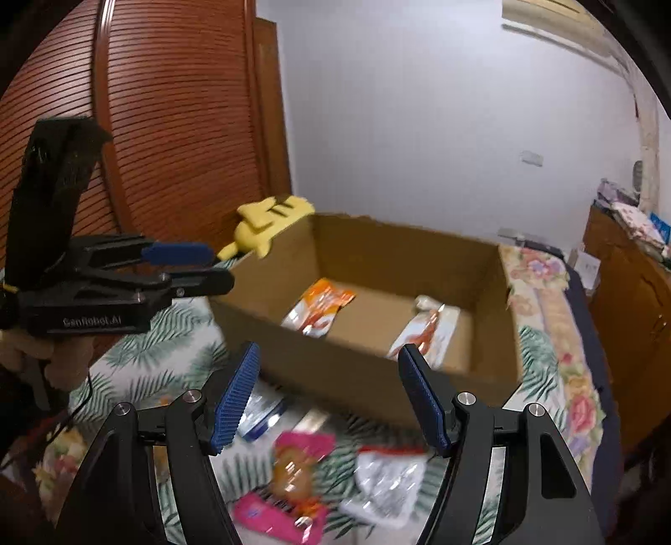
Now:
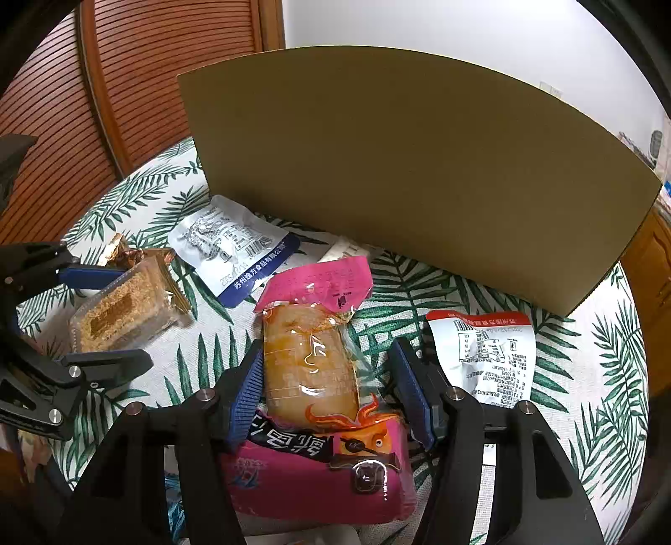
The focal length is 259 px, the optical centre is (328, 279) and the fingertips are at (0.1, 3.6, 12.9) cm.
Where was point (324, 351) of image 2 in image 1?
[298, 470]
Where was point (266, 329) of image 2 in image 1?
[276, 460]
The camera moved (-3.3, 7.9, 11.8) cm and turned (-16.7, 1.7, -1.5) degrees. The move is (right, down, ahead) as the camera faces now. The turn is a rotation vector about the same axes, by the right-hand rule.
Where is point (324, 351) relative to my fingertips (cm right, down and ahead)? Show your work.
In image 1: (298, 470)
Lens distortion: too large to triangulate
Depth by eye ≈ 10.0 cm
Right of the camera = (x - centre x) * depth / focal length = (324 - 328) * 10.0 / 259 = -0.2 cm
Down from the camera = (y - centre y) * depth / focal length = (351 - 279) * 10.0 / 259 = 2.8 cm
From the fingertips = (right, down, depth) - fingertips = (-0.2, 2.8, 10.0) - (0.1, 3.6, 12.9) = (-0.3, -0.8, -2.9) cm
Between the fingers? maybe
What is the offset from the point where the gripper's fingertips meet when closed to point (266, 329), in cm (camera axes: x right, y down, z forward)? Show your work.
In image 1: (276, 460)
Lens distortion: too large to triangulate
Depth by eye ≈ 11.2 cm
Right of the camera ≈ -2.8 cm
Down from the camera ≈ 2.3 cm
From the fingertips = (right, down, depth) - fingertips = (-2.8, 2.3, 11.2) - (0.1, 3.6, 12.9) = (-2.9, -1.3, -1.7) cm
Between the fingers? maybe
